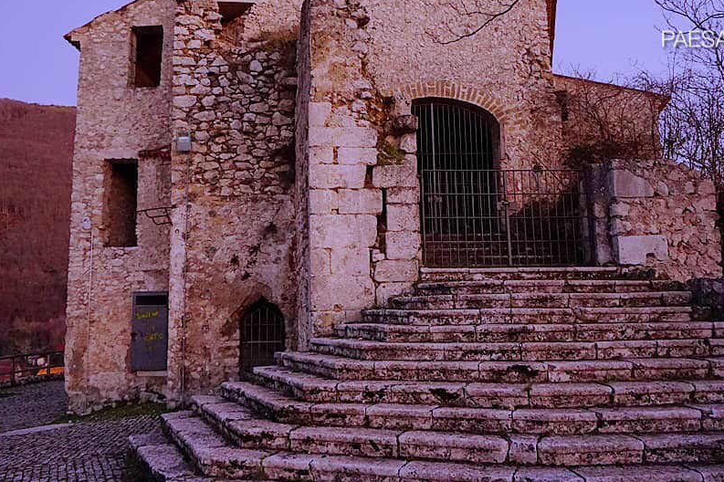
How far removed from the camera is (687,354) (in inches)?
211

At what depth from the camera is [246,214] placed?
32.0ft

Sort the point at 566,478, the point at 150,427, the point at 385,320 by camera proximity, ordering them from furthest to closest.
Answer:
1. the point at 150,427
2. the point at 385,320
3. the point at 566,478

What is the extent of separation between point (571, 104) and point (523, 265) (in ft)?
15.7

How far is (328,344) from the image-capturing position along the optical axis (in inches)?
252

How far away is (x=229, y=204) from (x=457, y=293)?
4.72 m

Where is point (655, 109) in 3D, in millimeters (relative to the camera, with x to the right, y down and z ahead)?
(5708, -2569, 11479)

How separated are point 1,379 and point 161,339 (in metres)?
9.49

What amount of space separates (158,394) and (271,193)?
4266 mm

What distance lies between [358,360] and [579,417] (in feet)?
6.74

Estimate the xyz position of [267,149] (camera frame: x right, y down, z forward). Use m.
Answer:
(-1.57, -1.53, 9.83)

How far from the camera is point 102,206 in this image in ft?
37.5

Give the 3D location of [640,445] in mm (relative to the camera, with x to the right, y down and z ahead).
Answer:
(1873, 1368, 4103)

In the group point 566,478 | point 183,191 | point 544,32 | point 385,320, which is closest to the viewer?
point 566,478

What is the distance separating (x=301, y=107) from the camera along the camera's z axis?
28.4 ft

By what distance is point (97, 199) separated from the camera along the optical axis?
451 inches

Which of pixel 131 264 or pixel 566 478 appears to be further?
pixel 131 264

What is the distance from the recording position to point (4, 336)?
80.4 ft

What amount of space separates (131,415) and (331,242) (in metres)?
4.92

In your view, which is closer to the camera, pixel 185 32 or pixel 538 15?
pixel 185 32

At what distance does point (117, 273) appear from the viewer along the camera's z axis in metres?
11.2

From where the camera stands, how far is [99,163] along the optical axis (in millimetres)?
11561

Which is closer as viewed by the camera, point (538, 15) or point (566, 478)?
point (566, 478)
